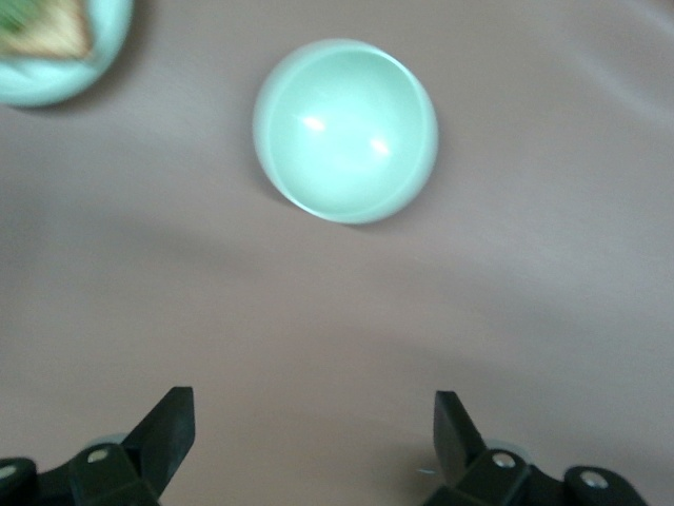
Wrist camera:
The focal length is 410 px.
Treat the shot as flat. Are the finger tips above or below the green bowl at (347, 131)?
In the shot, the finger tips are below the green bowl at (347, 131).
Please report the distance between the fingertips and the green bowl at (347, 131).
The green bowl at (347, 131) is 262 mm away.
